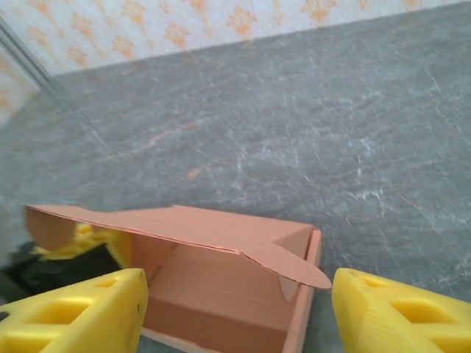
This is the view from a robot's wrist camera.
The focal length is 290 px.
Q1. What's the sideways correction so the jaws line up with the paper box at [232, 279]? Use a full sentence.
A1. The lateral move that lines the hand up with the paper box is 0.2 in left.

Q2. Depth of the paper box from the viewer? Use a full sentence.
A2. From the look of it, the paper box is 10.1 in from the camera.

